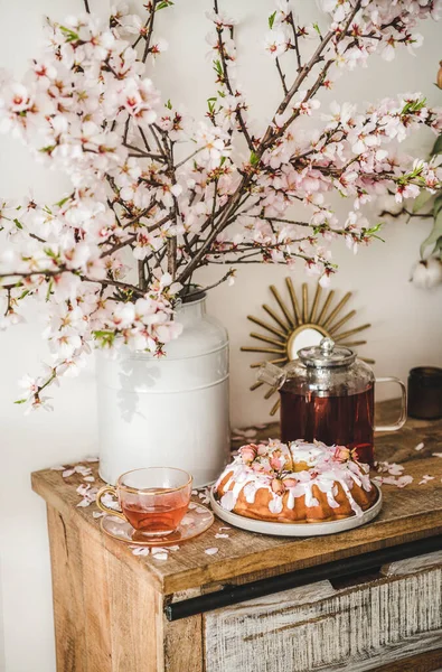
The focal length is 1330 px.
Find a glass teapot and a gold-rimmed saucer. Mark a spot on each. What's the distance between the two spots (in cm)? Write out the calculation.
Glass teapot: at (329, 398), depth: about 191.8 cm
Gold-rimmed saucer: at (179, 535), depth: about 174.6 cm
Gap in the image plane: about 27.2 cm
Depth gap = 191.8 - 174.6 = 17.2 cm
Straight-line distance = sqrt(gap in the image plane^2 + depth gap^2) = sqrt(27.2^2 + 17.2^2) = 32.2 cm
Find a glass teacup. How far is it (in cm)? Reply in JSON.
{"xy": [150, 498], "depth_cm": 171.6}
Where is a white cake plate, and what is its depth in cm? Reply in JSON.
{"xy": [298, 525], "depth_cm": 172.2}
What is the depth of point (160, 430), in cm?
186.3
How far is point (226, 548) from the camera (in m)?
1.709
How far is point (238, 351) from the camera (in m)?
2.194
